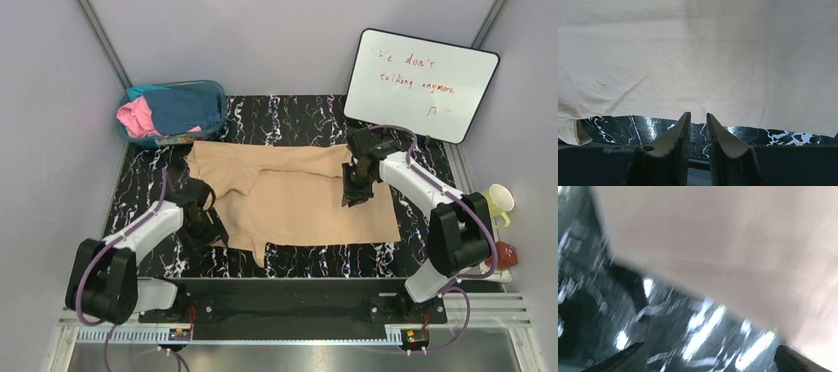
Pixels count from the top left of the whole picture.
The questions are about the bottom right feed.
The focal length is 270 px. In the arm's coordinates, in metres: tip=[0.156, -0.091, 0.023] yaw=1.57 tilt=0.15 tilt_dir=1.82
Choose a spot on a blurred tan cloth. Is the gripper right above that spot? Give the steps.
Blurred tan cloth: pixel (769, 237)
Going straight down, the gripper lands at: (707, 324)
Error right in the image ≈ 0.029 m
Error up in the image ≈ 0.058 m
Image right, in the arm's axes = (cos(yaw), sin(yaw)) = (cos(1.57), sin(1.57)) = (0.001, 1.000)
Image up, in the arm's axes = (-sin(yaw), cos(yaw)) = (-1.000, 0.001)
Move = error right × image right + error up × image up = 0.029 × (0.001, 1.000) + 0.058 × (-1.000, 0.001) = (-0.058, 0.029) m
Target = tip + move = (0.156, -0.091) + (-0.058, 0.029) = (0.098, -0.062) m
Length of the move = √((-0.058)² + 0.029²) = 0.065 m
Lined up (within 0.02 m)? 0.065 ≥ 0.02, so no
